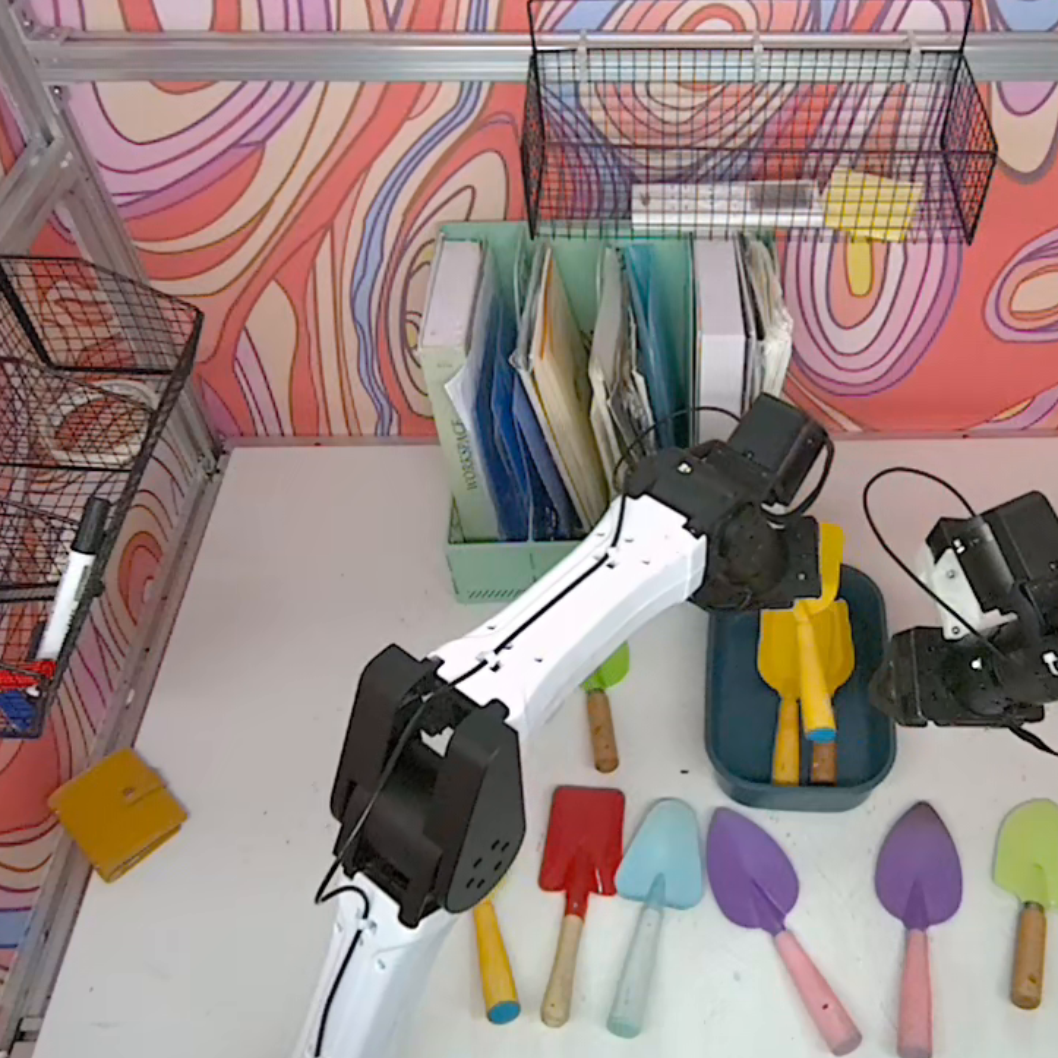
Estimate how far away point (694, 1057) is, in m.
0.816
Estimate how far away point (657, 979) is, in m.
0.853
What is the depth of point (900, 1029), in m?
0.809
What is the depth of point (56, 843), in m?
0.978
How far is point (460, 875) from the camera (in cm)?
55.1
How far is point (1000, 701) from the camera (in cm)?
69.3
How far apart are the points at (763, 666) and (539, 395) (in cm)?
32.7
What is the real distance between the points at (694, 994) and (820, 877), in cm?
14.3
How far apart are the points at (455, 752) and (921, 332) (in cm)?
81.6
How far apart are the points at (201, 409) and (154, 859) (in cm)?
52.3
